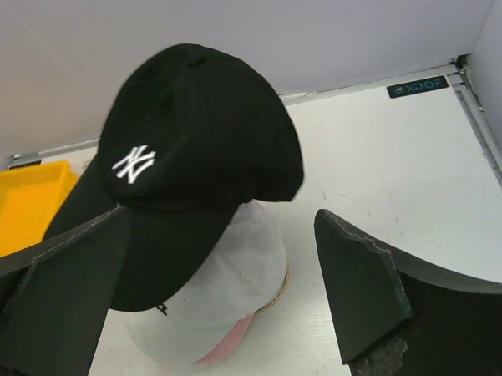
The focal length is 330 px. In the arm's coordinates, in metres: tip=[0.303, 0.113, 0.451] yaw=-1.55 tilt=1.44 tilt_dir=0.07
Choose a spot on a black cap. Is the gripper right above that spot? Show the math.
Black cap: pixel (198, 141)
Where the gripper would land: (315, 330)
Error right in the image ≈ -0.038 m
Error up in the image ≈ 0.089 m
Image right, in the arm's axes = (cos(yaw), sin(yaw)) = (cos(-1.55), sin(-1.55)) = (0.021, -1.000)
Image up, in the arm's axes = (-sin(yaw), cos(yaw)) = (1.000, 0.021)
Move = error right × image right + error up × image up = -0.038 × (0.021, -1.000) + 0.089 × (1.000, 0.021) = (0.088, 0.040) m
Target = tip + move = (0.303, 0.113) + (0.088, 0.040) = (0.391, 0.153) m
Distance to move = √(0.088² + 0.040²) = 0.097 m
Lined up (within 0.02 m)? 0.097 ≥ 0.02, so no
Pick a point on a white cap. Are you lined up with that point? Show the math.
White cap: pixel (200, 325)
Where the gripper would land: (315, 330)
Error right in the image ≈ -0.126 m
Error up in the image ≈ -0.008 m
Image right, in the arm's axes = (cos(yaw), sin(yaw)) = (cos(-1.55), sin(-1.55)) = (0.021, -1.000)
Image up, in the arm's axes = (-sin(yaw), cos(yaw)) = (1.000, 0.021)
Move = error right × image right + error up × image up = -0.126 × (0.021, -1.000) + (-0.008) × (1.000, 0.021) = (-0.011, 0.126) m
Target = tip + move = (0.303, 0.113) + (-0.011, 0.126) = (0.292, 0.239) m
Distance to move = √((-0.011)² + 0.126²) = 0.126 m
Lined up (within 0.02 m)? 0.126 ≥ 0.02, so no
